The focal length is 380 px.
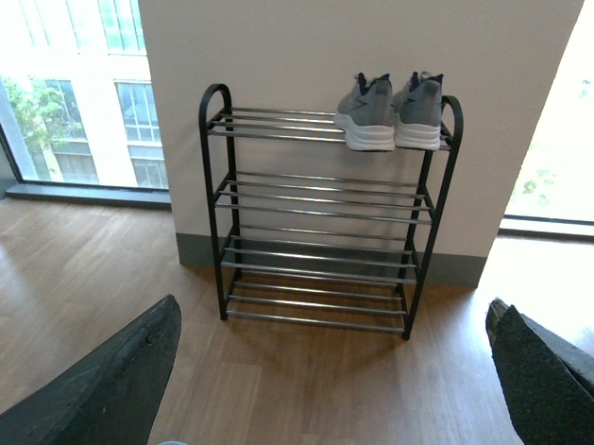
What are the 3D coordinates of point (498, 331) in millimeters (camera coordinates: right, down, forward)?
(50, 27, 93)

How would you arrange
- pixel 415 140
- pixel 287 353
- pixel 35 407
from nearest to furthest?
pixel 35 407 → pixel 415 140 → pixel 287 353

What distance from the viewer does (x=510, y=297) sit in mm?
966

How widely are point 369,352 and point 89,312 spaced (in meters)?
0.68

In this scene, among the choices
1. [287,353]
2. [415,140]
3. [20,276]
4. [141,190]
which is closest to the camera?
[415,140]

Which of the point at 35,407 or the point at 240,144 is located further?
the point at 240,144

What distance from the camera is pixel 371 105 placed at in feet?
2.02

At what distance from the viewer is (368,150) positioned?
64.1 cm

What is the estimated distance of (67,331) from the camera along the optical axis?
0.86 meters

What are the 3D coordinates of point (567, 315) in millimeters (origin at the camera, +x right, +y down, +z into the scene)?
(664, 228, 918)

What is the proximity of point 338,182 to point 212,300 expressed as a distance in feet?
1.44

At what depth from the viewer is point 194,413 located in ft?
2.29

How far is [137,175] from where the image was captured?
1493mm

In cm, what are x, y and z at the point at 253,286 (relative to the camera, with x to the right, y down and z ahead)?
(-11.5, 17.0, 99.7)

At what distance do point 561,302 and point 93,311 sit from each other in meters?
1.18

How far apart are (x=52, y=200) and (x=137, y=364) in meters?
1.63

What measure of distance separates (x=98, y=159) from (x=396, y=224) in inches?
46.44

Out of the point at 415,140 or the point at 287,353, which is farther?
the point at 287,353

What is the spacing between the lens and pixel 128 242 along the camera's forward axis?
1185mm

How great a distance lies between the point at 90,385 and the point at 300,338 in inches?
31.94

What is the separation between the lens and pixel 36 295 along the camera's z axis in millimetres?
976

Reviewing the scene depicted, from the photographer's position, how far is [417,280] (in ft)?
2.74
